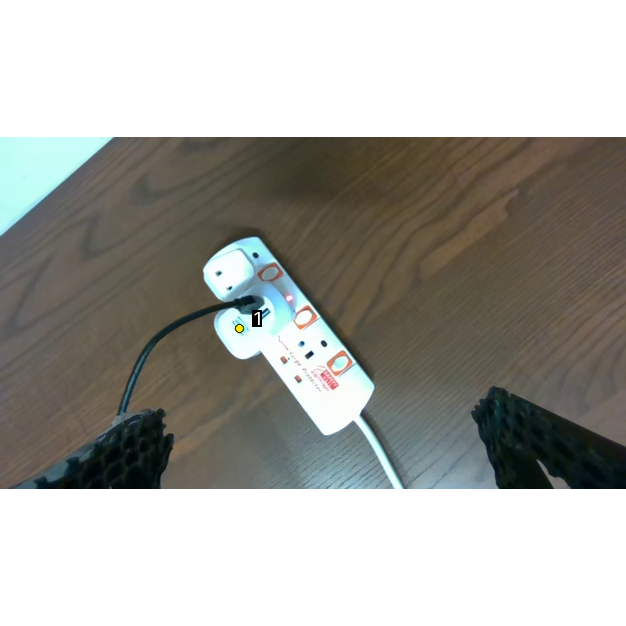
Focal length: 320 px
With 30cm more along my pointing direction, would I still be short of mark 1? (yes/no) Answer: No
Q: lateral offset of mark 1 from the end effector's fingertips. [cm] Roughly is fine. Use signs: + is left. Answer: 6
